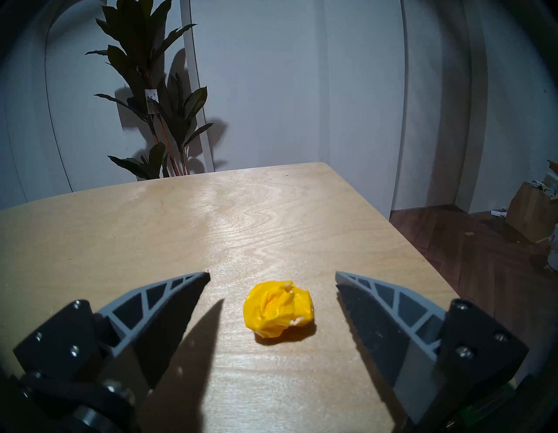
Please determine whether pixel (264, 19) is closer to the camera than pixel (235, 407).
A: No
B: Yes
A: No
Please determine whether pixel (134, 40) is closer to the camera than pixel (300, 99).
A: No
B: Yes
B: Yes
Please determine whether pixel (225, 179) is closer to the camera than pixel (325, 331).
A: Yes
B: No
B: No
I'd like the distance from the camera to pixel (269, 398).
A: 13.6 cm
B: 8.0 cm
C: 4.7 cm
B: 8.0 cm
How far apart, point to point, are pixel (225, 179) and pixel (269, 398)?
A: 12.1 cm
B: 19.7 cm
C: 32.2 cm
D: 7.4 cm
C: 32.2 cm
